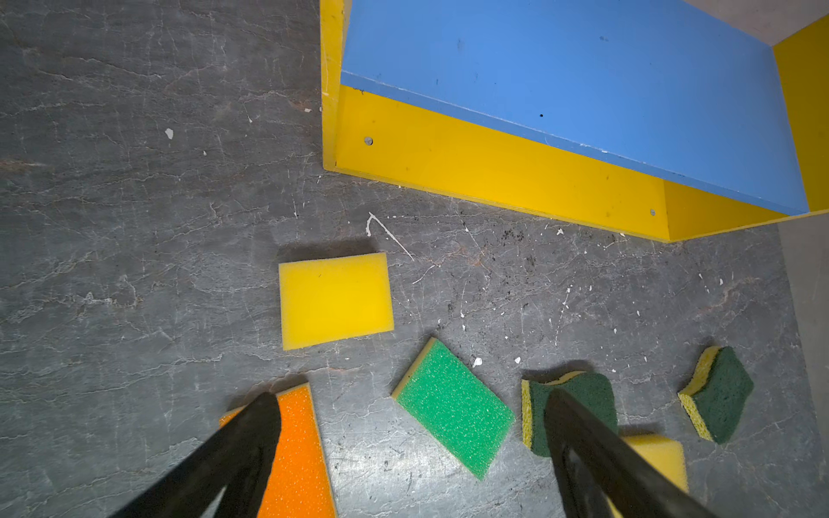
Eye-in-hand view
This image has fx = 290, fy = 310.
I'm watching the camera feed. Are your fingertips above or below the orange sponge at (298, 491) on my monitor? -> Above.
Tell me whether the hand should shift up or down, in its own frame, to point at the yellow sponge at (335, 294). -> Down.
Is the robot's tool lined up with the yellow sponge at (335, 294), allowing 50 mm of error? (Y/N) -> N.
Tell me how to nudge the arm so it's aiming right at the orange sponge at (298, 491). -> Left: 94 mm, then down: 189 mm.
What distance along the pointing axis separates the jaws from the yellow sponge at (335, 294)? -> 158 mm.
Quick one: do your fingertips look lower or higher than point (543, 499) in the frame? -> Higher.
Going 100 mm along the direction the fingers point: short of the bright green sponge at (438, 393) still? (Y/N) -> Y.
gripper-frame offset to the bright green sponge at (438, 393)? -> Right: 27 mm, then down: 160 mm, then forward: 133 mm.
